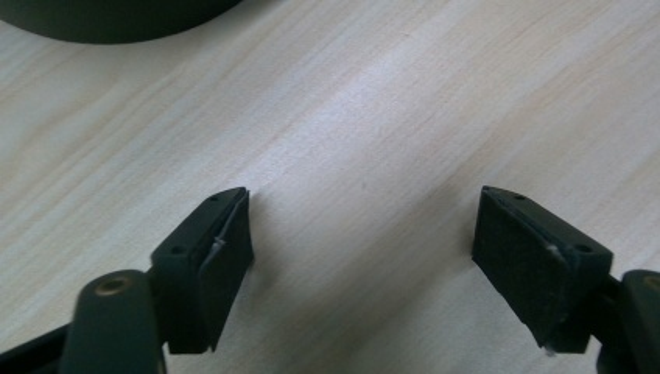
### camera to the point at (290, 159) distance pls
108 mm.

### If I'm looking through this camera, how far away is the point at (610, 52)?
114 mm.

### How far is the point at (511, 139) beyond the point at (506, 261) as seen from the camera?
31 mm.

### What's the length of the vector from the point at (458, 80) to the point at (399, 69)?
20 mm.

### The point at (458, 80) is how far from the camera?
112 mm.

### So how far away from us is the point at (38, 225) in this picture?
105 mm.

